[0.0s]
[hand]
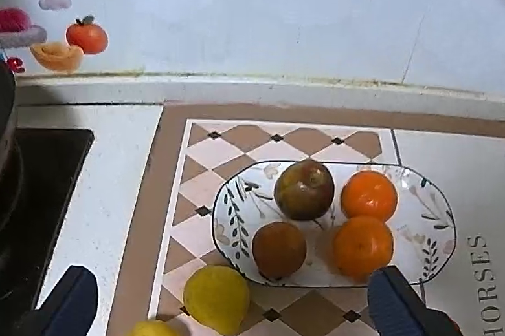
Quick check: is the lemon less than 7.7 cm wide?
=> yes
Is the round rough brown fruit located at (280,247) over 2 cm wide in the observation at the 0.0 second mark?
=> yes
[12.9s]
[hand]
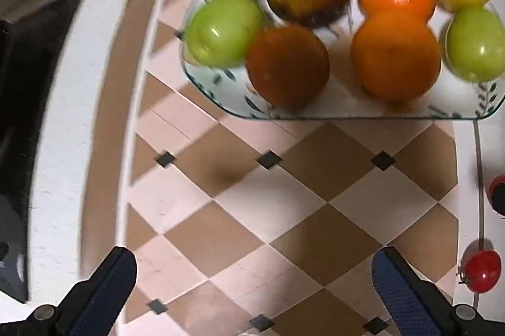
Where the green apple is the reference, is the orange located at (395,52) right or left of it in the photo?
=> right
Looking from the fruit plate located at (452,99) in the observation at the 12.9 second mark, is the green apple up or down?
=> up
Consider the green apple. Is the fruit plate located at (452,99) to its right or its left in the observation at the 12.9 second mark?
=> right
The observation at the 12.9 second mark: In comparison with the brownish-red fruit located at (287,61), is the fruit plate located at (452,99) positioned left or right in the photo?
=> right
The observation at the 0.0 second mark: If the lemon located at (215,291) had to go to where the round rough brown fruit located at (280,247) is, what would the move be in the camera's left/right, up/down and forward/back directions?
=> right: 5.9 cm / up: 3.5 cm / forward: 2.2 cm
